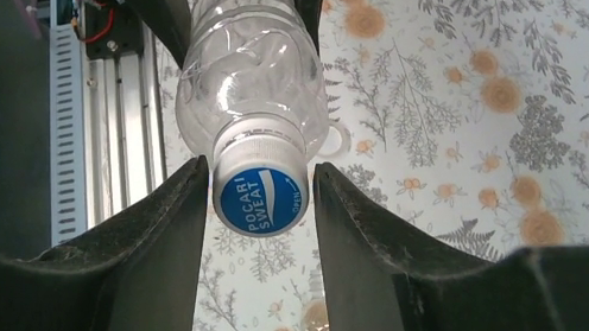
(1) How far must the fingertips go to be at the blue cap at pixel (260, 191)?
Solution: about 1.2 cm
